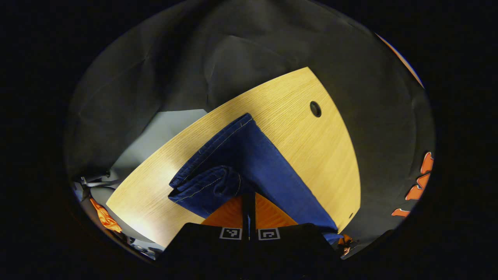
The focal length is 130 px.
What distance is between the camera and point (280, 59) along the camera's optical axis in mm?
468

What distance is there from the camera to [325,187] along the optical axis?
1.211 ft

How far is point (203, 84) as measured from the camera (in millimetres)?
791

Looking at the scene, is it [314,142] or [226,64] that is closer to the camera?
[314,142]

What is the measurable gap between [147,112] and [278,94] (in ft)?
2.88

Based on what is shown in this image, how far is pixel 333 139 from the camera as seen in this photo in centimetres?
41.3

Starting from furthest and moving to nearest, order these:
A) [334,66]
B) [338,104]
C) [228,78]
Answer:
[228,78]
[338,104]
[334,66]

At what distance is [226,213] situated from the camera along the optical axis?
0.09 metres

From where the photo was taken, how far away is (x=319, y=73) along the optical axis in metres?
0.40

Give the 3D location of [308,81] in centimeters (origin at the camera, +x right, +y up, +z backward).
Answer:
(24.2, 27.5, -39.8)

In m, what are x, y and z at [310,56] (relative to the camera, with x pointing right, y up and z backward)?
(0.256, 0.397, -0.343)

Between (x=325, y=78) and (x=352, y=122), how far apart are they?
280 mm

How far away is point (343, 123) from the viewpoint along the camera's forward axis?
480 millimetres

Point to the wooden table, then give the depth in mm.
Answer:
(319, 147), 368 mm

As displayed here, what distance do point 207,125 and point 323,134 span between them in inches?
15.21

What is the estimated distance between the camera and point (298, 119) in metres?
0.34

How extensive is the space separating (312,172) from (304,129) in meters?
0.15

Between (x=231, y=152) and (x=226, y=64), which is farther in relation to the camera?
(x=226, y=64)
